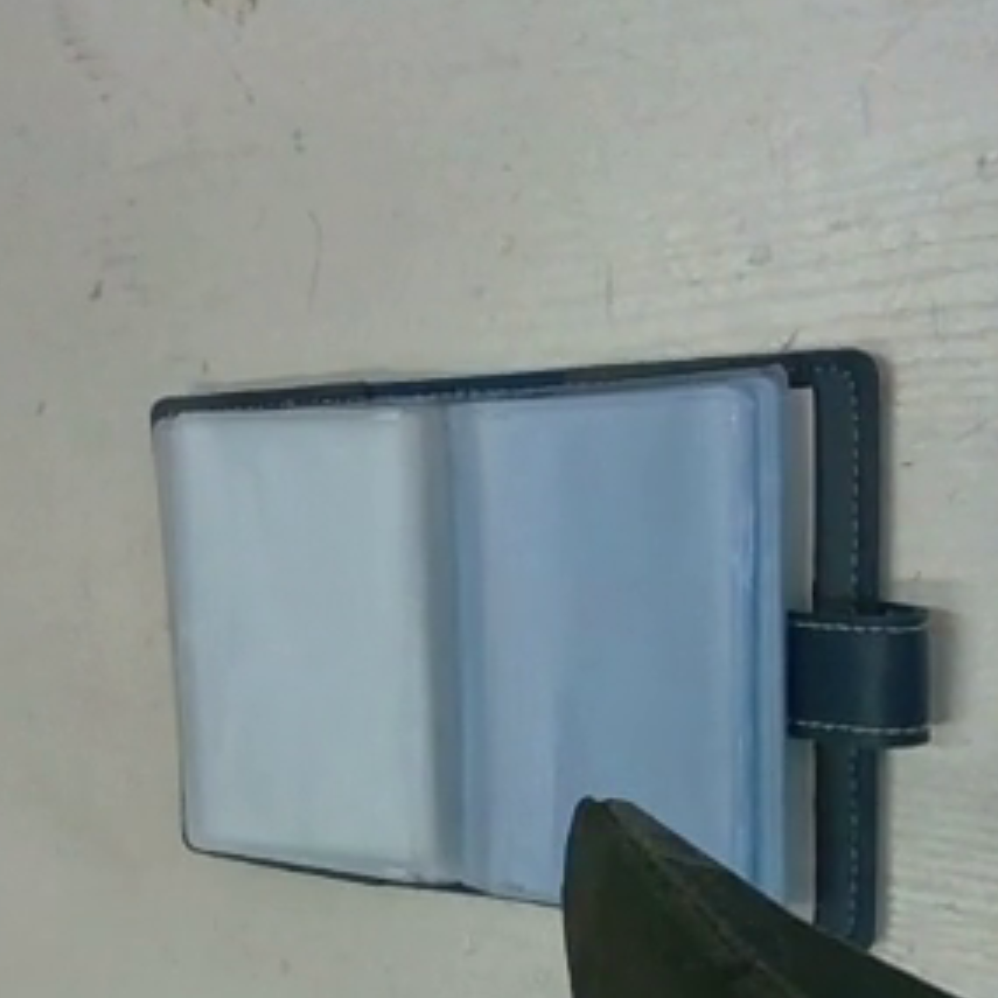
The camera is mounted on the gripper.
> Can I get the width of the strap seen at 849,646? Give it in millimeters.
22 mm
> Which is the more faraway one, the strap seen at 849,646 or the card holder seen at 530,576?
The card holder
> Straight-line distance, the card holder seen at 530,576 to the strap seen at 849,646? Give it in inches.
2.4 in
